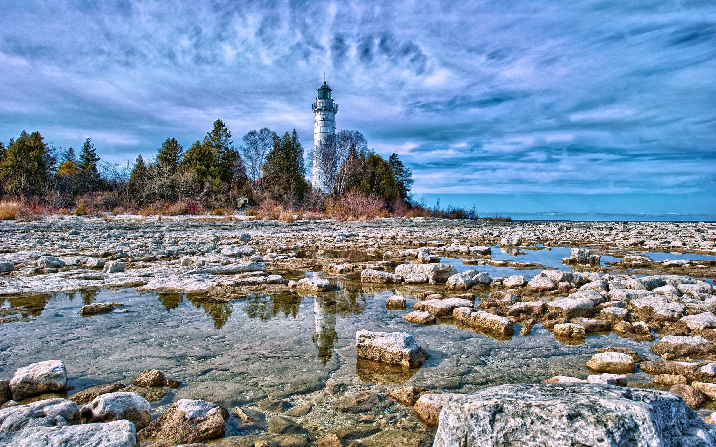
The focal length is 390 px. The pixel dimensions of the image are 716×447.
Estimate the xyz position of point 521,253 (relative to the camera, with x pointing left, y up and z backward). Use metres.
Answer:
(-3.25, -0.60, -7.79)

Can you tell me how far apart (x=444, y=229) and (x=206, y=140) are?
29595 mm

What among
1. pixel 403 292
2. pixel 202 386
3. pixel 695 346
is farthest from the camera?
pixel 403 292

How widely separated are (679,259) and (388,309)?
6.52m

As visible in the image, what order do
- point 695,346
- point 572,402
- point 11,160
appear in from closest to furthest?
1. point 572,402
2. point 695,346
3. point 11,160

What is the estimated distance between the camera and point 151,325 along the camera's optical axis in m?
2.87

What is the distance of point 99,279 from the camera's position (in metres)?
4.39

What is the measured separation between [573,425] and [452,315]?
2.26m

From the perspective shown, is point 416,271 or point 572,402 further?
point 416,271

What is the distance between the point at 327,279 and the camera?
4.43 metres

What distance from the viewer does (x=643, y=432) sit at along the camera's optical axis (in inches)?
35.2

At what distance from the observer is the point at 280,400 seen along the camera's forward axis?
180cm

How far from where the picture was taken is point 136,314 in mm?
3105

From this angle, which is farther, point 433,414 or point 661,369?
point 661,369

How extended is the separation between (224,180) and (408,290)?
33647 mm

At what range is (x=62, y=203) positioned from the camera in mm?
23297

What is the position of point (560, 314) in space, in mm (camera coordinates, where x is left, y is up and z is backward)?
(-1609, -724, -3098)

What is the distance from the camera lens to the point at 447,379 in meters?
2.03

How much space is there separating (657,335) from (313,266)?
159 inches

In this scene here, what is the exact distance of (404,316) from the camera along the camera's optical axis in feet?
10.4

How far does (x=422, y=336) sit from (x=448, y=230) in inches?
471

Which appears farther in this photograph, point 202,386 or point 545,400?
point 202,386

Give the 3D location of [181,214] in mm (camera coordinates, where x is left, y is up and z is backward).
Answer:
(9912, 512, -22000)
